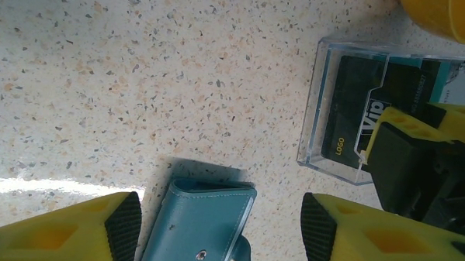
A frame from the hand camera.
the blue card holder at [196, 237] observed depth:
19.9 cm.
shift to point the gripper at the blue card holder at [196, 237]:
Left by 1.6 cm; down by 10.0 cm.
